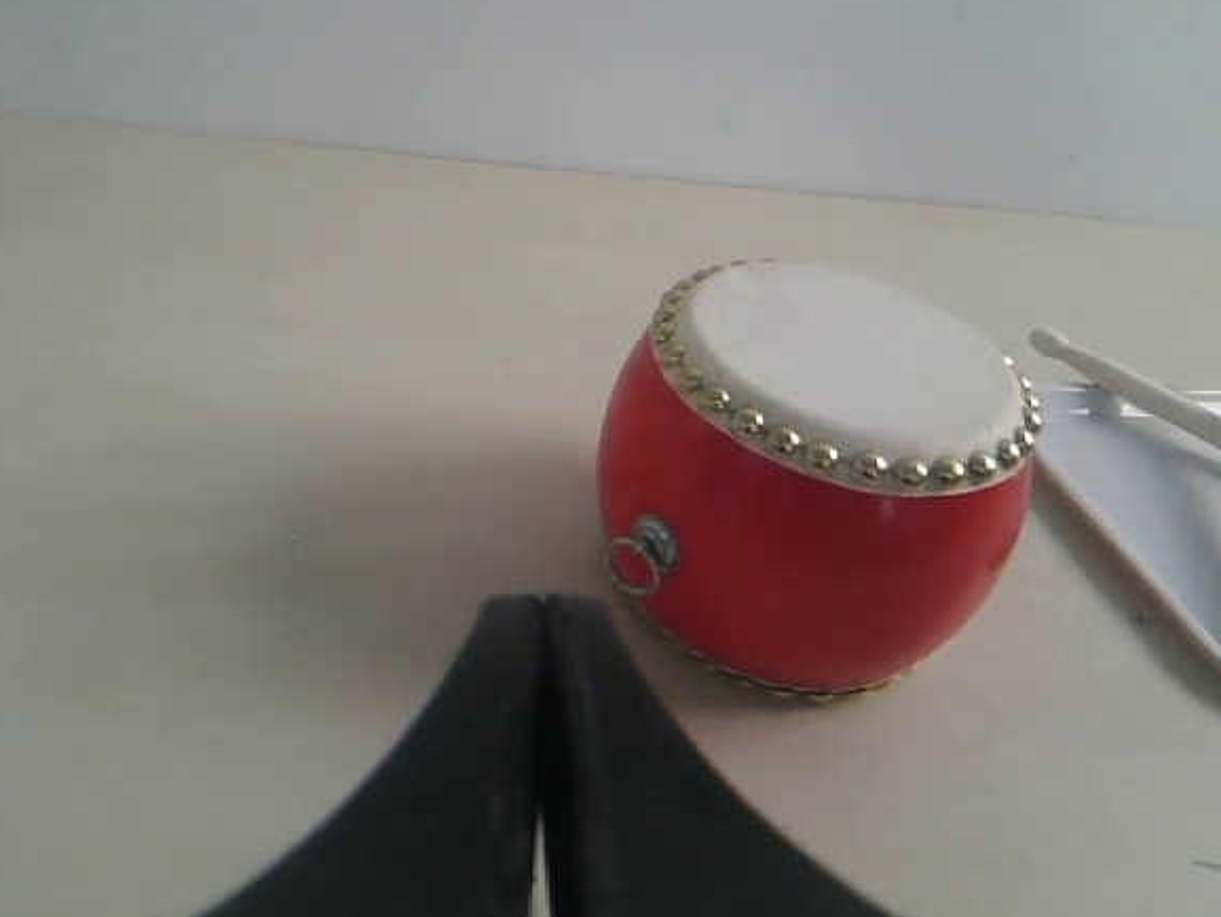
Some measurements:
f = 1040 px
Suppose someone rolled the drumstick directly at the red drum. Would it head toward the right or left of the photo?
left
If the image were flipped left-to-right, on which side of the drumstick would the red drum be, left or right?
right
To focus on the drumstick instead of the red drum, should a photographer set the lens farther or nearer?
farther
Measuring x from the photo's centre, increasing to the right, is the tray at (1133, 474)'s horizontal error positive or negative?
positive
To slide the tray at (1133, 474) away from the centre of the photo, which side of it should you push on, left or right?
left
